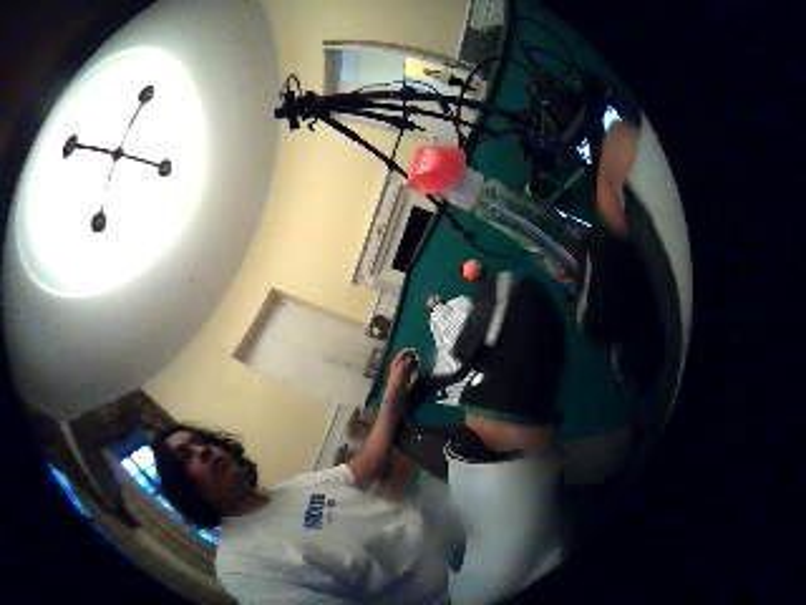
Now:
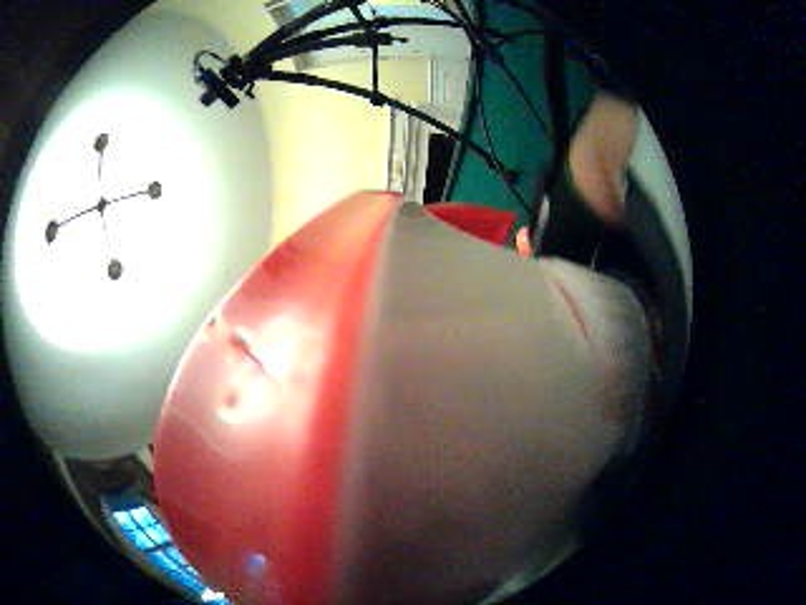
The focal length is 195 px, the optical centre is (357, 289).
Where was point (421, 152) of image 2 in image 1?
[402, 218]
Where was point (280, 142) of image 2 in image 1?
[283, 175]
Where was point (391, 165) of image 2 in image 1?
[374, 223]
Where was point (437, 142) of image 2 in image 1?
[417, 214]
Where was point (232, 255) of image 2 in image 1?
[204, 264]
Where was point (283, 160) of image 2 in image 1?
[280, 192]
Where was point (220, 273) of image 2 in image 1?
[186, 277]
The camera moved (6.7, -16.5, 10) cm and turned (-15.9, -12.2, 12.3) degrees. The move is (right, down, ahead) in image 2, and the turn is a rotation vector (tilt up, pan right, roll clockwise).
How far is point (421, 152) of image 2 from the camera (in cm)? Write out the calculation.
In image 1: (402, 218)
Lens distortion: too large to triangulate
Depth ≈ 240.8 cm
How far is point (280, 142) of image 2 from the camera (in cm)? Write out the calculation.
In image 1: (283, 175)
Lens distortion: too large to triangulate
Depth ≈ 292.4 cm
